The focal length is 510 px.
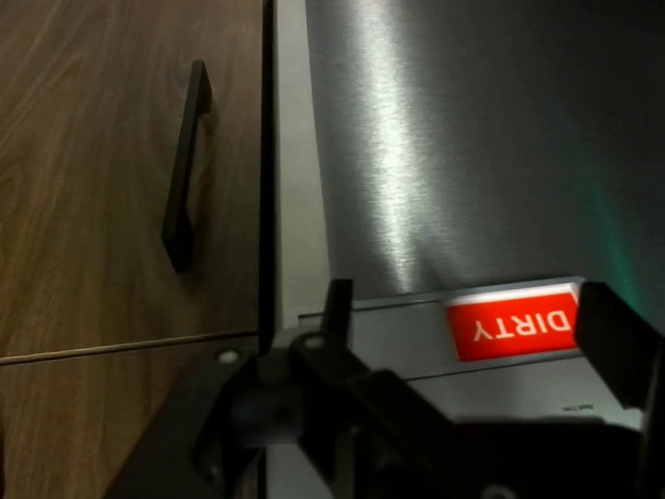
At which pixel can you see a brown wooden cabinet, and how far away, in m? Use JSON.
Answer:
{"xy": [98, 174], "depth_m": 0.417}

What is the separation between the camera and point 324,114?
0.424 m

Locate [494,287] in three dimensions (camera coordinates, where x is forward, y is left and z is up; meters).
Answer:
(0.290, -0.094, -0.022)

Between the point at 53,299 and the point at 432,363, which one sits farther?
the point at 53,299

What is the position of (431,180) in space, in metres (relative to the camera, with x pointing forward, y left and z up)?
(0.361, -0.071, 0.050)

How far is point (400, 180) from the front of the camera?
0.362 metres

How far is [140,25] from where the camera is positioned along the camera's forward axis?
59.3 centimetres

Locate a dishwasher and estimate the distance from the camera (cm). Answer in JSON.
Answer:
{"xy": [513, 152], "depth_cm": 38.0}

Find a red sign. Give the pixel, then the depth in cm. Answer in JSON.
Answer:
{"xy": [513, 326], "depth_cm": 27.3}

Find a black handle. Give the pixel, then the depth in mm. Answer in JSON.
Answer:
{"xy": [183, 166], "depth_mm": 366}

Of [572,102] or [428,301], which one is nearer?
[428,301]

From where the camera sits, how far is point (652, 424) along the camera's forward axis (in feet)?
0.268

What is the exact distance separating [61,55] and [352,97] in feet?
1.068

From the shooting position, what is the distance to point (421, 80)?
456mm

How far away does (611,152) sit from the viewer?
1.233 feet

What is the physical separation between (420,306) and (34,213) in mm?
293

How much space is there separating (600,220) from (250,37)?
417mm

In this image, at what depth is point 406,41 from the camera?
50.9 centimetres

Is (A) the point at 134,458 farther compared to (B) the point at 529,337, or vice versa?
(B) the point at 529,337

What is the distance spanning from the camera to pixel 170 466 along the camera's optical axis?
0.271 ft

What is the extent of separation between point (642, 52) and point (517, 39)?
0.121 metres
